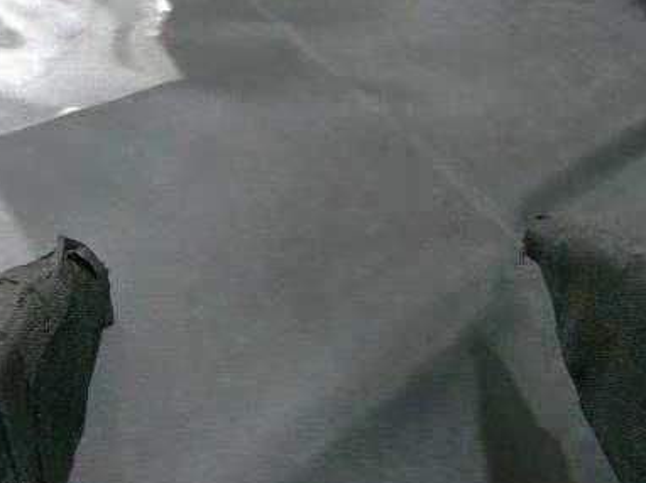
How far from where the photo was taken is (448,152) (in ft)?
0.53

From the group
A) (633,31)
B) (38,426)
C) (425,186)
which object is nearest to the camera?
(38,426)

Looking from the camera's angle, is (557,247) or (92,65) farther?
(92,65)

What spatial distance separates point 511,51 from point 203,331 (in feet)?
0.41

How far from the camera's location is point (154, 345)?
0.11 m

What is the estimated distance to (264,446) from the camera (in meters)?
0.11

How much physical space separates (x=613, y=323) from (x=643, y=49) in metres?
0.15

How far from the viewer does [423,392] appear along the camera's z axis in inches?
4.72

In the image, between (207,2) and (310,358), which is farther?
(207,2)

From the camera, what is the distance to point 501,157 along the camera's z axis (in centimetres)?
16.4

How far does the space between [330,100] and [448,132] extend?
1.16 inches

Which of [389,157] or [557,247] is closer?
[557,247]

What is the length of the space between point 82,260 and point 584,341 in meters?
0.07

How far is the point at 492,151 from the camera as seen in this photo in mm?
165

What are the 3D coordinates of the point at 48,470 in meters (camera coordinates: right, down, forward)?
(-0.031, 0.026, 0.077)

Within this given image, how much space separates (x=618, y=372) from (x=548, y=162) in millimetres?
91

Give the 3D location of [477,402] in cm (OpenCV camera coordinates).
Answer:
(2.6, 2.7, 12.1)

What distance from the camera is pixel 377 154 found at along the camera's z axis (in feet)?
0.51

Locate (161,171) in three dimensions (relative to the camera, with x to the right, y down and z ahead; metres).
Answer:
(-0.033, -0.015, 0.139)

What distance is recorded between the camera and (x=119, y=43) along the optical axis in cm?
16.3

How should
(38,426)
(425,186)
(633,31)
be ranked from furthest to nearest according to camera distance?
1. (633,31)
2. (425,186)
3. (38,426)

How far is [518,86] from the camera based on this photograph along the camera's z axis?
184mm
